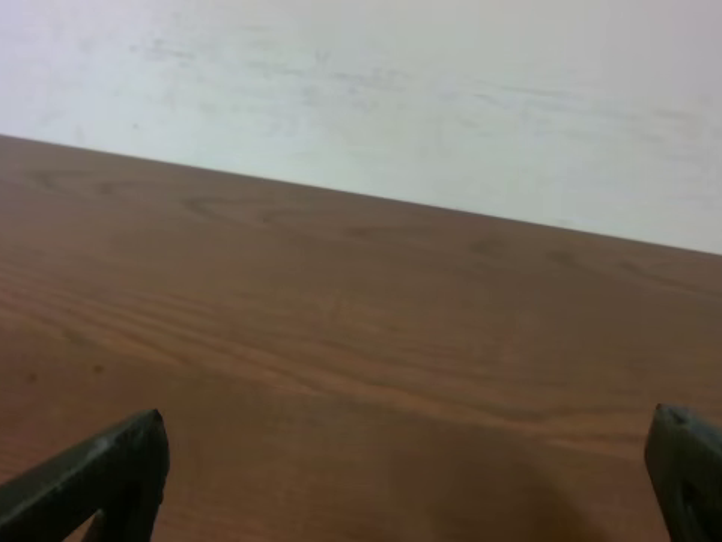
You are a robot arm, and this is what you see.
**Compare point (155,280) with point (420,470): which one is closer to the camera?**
point (420,470)

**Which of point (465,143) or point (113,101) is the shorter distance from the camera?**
point (465,143)

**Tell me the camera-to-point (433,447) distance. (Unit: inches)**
about 11.8 in

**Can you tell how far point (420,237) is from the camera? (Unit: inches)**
about 20.8 in

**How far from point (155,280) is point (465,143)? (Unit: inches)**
about 13.9 in

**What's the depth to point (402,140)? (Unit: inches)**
about 22.3 in

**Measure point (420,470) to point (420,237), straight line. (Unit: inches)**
about 11.4 in

